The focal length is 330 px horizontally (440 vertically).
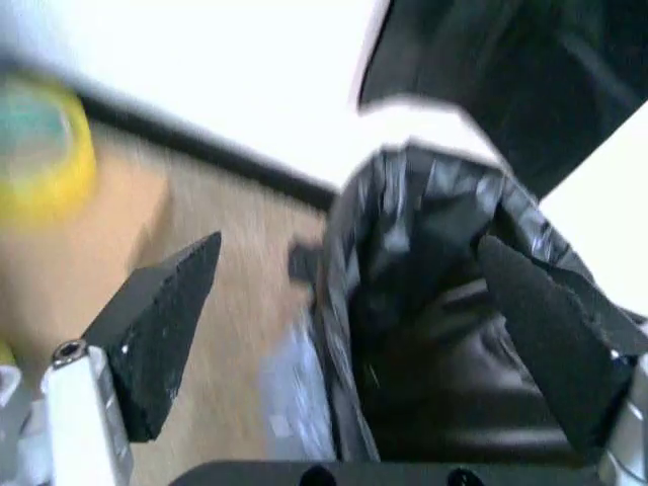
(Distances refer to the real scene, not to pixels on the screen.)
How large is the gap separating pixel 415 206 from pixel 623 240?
49.9cm

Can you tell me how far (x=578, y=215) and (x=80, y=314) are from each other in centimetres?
68.9

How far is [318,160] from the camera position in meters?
0.488

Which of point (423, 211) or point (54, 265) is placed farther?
point (54, 265)

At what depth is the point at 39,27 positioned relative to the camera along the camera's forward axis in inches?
15.22

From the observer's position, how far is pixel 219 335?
0.430 meters

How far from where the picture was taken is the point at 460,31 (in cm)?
35.1

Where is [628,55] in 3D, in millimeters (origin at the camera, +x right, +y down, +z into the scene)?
(288, -135, 308)

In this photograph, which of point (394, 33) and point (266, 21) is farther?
point (266, 21)

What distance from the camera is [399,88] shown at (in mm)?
366

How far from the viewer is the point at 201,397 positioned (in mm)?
391

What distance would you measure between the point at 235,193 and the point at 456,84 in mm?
340

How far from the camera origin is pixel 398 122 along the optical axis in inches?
17.49

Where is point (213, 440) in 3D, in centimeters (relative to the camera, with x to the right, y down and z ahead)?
(-12.5, 16.8, 37.5)

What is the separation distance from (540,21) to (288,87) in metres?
0.280

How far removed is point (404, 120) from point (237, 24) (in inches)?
9.02

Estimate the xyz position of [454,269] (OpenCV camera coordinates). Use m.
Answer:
(0.125, 0.017, 0.309)

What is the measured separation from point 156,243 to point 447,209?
347mm

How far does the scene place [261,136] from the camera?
46.5 centimetres

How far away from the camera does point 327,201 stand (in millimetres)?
537

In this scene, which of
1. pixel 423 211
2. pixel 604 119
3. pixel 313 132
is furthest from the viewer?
pixel 313 132

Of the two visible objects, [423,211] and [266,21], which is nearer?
[423,211]

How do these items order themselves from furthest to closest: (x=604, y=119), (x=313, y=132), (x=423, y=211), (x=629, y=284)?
(x=629, y=284)
(x=313, y=132)
(x=604, y=119)
(x=423, y=211)
